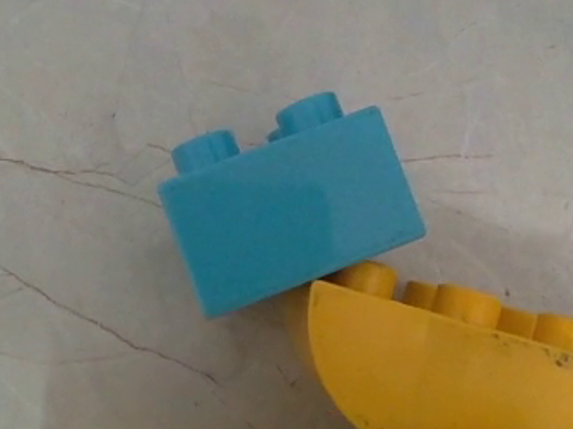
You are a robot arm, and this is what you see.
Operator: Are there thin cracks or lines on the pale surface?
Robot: Yes, thin reddish-brown lines run across the pale surface.
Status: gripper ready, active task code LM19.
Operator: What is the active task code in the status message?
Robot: The active task code is LM19.
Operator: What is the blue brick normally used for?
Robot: It is a toy building brick, normally joined with others to build things in play.
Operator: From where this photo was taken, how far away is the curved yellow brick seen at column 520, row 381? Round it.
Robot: 9 centimetres.
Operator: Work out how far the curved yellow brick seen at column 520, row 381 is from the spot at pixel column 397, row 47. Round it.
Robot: 6 centimetres.
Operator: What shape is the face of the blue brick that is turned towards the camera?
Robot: The face of the blue brick turned towards the camera is a rectangle.
